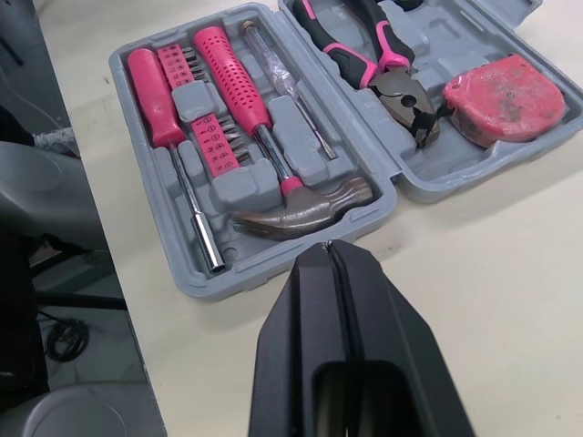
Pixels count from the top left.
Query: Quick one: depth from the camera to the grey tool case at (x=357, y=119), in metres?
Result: 0.211m or so.
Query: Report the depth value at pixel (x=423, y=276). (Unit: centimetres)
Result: Its depth is about 18.2cm.
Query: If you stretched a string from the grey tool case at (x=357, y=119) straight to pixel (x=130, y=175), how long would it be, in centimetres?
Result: Roughly 14.6cm in a straight line.
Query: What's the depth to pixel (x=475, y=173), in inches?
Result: 7.3in, roughly.
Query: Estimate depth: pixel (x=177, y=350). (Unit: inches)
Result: That's 6.9in.
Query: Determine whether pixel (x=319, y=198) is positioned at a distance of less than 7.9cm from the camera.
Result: nope
